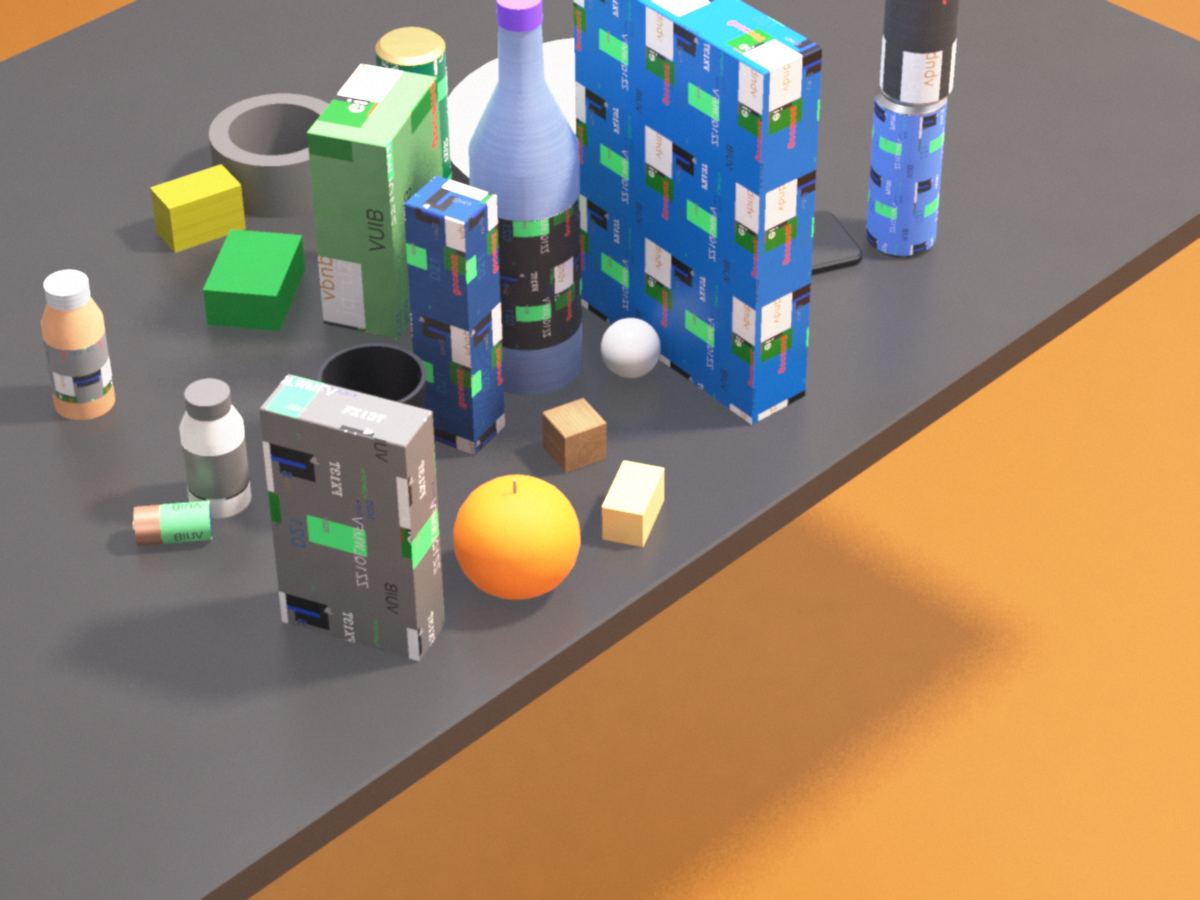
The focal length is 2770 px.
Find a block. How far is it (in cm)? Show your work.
Position in the image: (254, 280)
Edge pixels: (209, 276), (298, 283)
Size in pixels = √((298 − 209)² + (283 − 276)²) = 89 px
True size ≈ 6.6 cm
Depth = focal length × true size / size in pixels = 2770 × 6.6 / 89 = 205.4 cm
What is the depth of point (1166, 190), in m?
2.18
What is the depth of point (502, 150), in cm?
186.4
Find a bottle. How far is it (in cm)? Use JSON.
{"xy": [532, 209], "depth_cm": 188.3}
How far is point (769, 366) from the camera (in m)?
1.93
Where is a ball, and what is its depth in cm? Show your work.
Position in the image: (630, 348)
Edge pixels: (630, 318), (630, 377)
Size in pixels = 377 − 318 = 59 px
True size ≈ 4.2 cm
Depth = focal length × true size / size in pixels = 2770 × 4.2 / 59 = 197.2 cm
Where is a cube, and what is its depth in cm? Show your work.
Position in the image: (574, 435)
Edge pixels: (564, 405), (585, 465)
Size in pixels = √((585 − 564)² + (465 − 405)²) = 64 px
True size ≈ 4.3 cm
Depth = focal length × true size / size in pixels = 2770 × 4.3 / 64 = 186.1 cm
